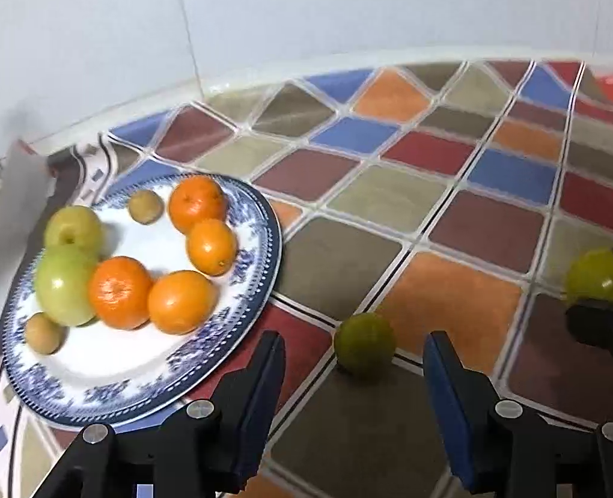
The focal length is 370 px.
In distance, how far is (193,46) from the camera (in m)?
0.335

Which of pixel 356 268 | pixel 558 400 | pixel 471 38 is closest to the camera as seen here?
pixel 558 400

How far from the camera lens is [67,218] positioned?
22.0 cm

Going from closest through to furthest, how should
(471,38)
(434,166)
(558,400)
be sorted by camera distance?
(558,400) < (434,166) < (471,38)

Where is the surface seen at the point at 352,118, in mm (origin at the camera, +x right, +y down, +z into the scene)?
(45, -136, 363)

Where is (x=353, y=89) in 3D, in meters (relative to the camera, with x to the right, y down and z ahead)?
(0.047, -0.170, 0.365)

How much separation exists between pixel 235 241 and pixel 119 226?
123 mm

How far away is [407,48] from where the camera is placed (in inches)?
14.71

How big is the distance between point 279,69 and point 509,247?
0.299 m

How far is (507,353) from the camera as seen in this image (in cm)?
15.5

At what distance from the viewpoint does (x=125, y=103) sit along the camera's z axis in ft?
1.179

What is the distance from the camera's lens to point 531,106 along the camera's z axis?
0.357m

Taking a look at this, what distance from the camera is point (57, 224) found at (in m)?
0.216

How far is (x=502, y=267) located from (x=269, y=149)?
22.9 centimetres

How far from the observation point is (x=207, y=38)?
1.093ft

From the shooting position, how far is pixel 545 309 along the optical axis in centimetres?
16.7

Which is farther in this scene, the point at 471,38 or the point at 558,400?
the point at 471,38

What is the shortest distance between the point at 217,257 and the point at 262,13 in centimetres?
27.5

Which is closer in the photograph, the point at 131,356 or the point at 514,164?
the point at 131,356

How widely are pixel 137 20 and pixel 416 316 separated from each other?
37.8cm

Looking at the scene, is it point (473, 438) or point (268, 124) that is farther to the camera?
point (268, 124)

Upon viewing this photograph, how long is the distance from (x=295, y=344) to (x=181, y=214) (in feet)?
0.375

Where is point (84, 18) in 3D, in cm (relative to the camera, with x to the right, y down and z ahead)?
(-24.4, -23.6, 28.1)
